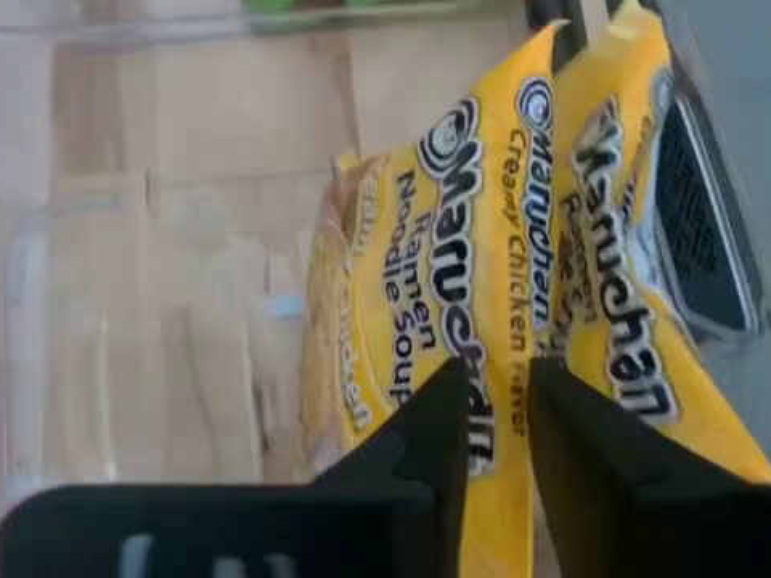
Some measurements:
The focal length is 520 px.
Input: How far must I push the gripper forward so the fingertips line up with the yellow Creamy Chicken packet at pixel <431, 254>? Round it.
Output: 3 centimetres
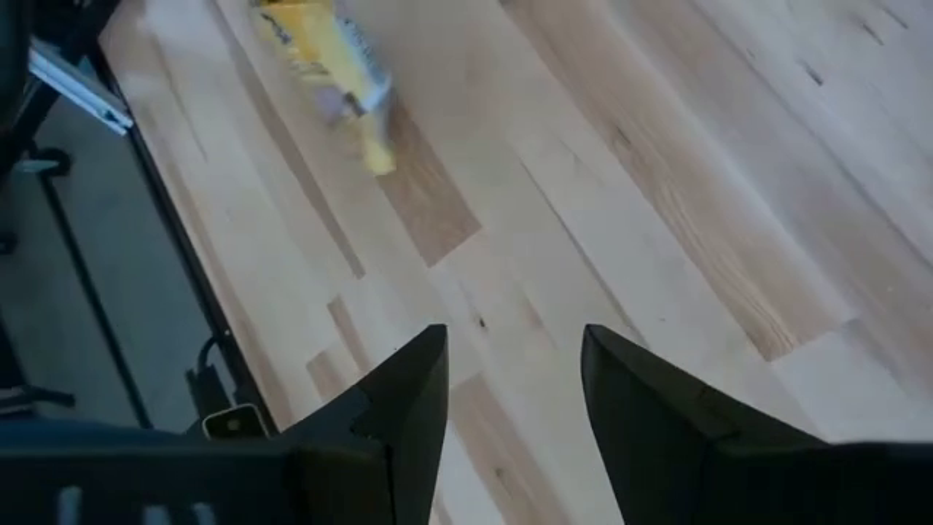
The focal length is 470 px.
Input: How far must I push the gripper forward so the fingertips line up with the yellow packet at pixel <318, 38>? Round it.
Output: 18 centimetres
